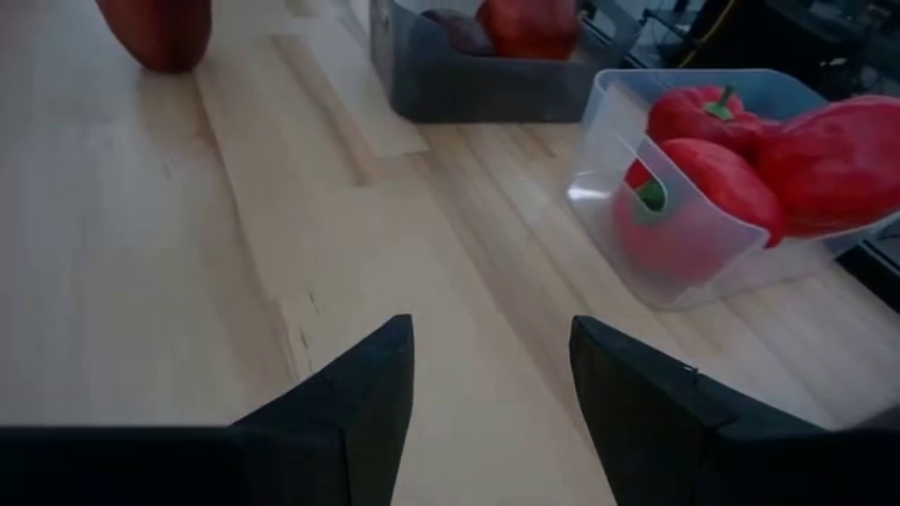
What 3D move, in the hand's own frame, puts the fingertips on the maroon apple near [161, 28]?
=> 0.200 m left, then 0.090 m up, then 0.228 m forward
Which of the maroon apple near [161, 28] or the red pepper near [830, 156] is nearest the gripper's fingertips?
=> The red pepper
